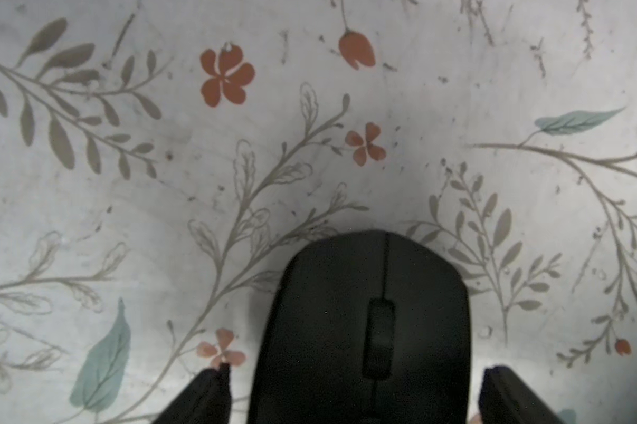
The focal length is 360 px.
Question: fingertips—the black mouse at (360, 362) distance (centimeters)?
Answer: 1.3 centimeters

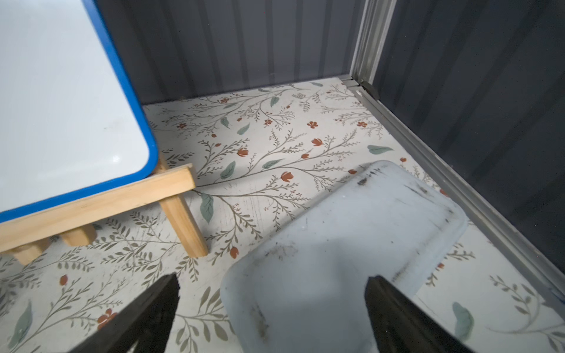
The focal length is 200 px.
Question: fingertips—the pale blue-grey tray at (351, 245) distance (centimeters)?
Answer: 8.4 centimeters

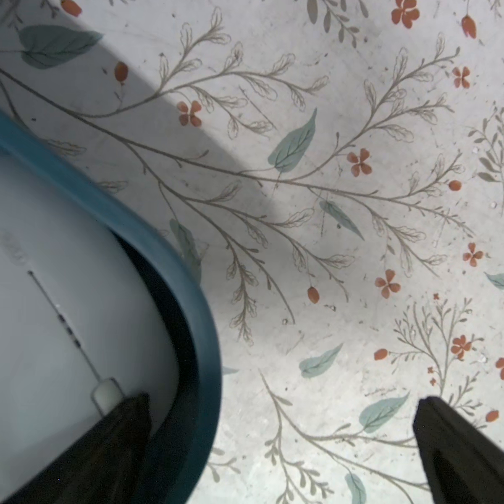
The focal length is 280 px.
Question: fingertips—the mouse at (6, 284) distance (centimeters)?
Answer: 8.5 centimeters

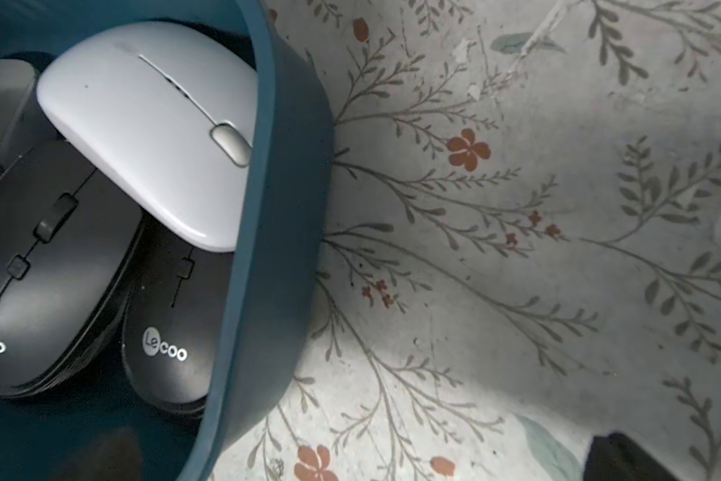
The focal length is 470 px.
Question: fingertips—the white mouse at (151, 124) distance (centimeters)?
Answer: 10.9 centimeters

